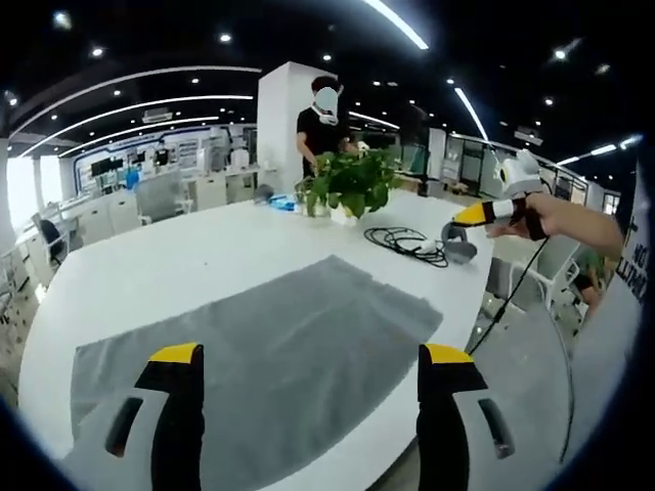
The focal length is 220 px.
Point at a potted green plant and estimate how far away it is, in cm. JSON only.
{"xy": [353, 183], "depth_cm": 71.3}
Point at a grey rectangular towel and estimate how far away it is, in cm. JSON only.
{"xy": [308, 348], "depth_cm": 32.3}
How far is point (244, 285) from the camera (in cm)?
46.6
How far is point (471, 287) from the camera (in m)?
0.478
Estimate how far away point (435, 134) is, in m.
5.086
